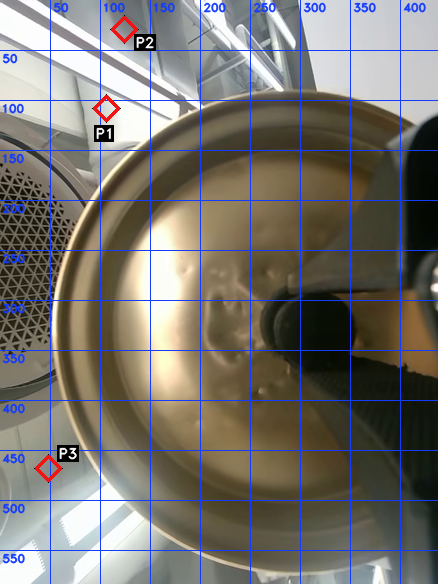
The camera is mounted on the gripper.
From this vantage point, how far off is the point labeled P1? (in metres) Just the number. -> 2.29
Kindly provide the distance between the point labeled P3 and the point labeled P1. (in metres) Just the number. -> 2.37
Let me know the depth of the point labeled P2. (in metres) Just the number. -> 2.35
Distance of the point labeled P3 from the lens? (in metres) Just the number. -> 2.27
